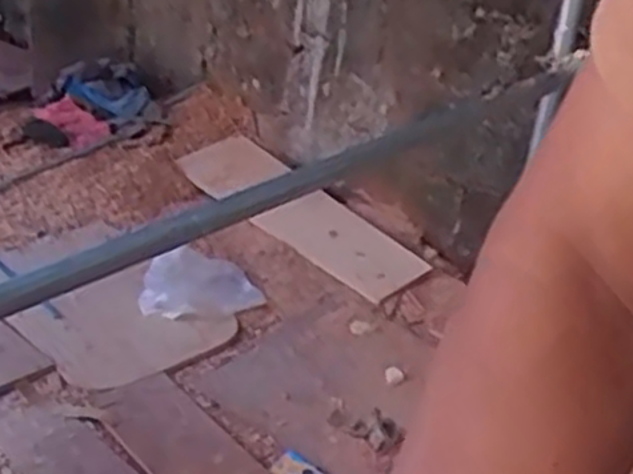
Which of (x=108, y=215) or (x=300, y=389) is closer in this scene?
(x=300, y=389)

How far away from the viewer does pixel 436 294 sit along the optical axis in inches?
96.21

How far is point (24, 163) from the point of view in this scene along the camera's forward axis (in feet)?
9.182

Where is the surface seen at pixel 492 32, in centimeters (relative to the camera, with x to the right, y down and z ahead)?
(42.4, -49.6, 233.1)

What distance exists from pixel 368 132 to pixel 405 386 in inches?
34.40

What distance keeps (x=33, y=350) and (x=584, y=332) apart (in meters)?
1.878

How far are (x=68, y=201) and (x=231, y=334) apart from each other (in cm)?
72.3

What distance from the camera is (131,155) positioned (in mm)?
2835

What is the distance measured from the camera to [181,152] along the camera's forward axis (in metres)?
2.873

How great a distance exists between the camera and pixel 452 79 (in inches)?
96.39

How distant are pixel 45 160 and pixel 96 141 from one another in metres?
0.174

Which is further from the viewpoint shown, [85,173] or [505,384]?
[85,173]

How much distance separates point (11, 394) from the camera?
195.3 cm

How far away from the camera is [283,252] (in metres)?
2.522

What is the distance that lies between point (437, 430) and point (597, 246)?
8.7 cm

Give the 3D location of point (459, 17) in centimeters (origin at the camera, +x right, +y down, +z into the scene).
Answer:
(35.2, -54.6, 238.7)

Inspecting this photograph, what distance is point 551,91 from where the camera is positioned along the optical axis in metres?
2.072

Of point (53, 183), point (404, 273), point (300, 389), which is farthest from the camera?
point (53, 183)

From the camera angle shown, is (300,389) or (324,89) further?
(324,89)

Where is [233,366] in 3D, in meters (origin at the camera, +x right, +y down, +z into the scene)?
(-0.191, 0.300, 2.117)

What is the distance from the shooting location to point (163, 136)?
2853 millimetres

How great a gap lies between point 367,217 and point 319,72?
0.444m

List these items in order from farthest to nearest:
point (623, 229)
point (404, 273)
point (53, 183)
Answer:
point (53, 183), point (404, 273), point (623, 229)
